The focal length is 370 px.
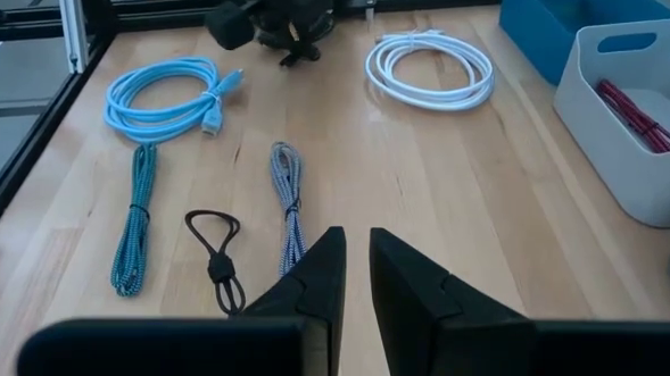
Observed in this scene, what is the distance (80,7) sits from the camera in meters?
0.513

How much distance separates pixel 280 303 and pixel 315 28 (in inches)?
18.22

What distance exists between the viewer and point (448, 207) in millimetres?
341

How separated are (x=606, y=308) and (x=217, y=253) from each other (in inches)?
11.63

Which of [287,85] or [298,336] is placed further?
[287,85]

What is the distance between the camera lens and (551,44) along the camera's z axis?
425 millimetres

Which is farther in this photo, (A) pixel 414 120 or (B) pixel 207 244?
(A) pixel 414 120

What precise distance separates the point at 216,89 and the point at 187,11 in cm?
23.2

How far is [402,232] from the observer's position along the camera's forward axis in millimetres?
327

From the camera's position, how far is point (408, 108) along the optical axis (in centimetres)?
42.8

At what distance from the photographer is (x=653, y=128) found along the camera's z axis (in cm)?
37.1

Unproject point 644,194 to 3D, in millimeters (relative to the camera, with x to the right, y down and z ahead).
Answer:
(252, 5, 306)

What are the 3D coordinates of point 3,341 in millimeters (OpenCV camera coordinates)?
(-257, 119, 280)

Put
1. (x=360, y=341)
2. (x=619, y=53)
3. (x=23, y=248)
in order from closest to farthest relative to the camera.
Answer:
1. (x=360, y=341)
2. (x=23, y=248)
3. (x=619, y=53)

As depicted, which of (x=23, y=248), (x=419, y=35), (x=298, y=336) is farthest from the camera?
(x=419, y=35)

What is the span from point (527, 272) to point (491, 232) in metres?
0.042

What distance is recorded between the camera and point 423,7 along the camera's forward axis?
56.8cm

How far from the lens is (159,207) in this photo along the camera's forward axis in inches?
13.95

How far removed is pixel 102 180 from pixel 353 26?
0.395m

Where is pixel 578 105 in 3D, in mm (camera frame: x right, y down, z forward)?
(239, -82, 365)

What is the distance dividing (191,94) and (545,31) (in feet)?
1.422

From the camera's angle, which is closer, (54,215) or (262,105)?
(54,215)

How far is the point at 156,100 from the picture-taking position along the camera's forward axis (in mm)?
458
